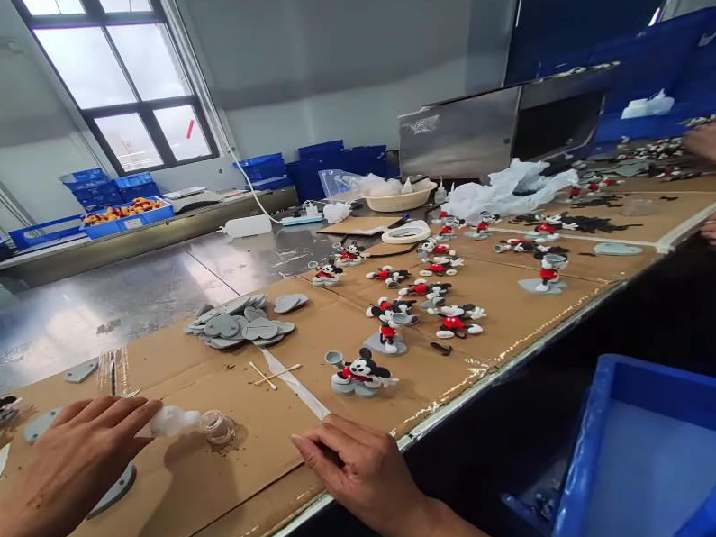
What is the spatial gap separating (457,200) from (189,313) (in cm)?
79.7

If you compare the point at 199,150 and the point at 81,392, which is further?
the point at 199,150

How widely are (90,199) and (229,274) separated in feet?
8.50

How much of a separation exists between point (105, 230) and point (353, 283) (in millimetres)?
1132

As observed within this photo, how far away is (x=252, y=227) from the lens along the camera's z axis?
3.307 ft

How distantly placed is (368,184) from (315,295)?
0.73m

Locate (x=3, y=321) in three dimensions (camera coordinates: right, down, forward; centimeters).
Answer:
(-144.4, 29.9, 77.7)

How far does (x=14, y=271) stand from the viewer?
0.84 meters

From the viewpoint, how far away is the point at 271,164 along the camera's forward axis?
3.19 metres

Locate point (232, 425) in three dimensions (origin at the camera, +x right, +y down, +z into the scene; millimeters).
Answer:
(-141, 245, 300)

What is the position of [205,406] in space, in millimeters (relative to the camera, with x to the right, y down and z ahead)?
(-192, 239, 323)

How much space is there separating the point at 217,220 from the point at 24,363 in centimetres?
99.8

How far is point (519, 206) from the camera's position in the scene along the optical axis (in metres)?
0.94

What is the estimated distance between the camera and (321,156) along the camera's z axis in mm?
3372

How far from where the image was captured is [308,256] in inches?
30.97

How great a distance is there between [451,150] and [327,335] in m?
1.04

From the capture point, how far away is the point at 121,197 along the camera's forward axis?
2170mm

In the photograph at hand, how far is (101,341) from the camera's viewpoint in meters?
0.46

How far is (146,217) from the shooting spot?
3.362 ft
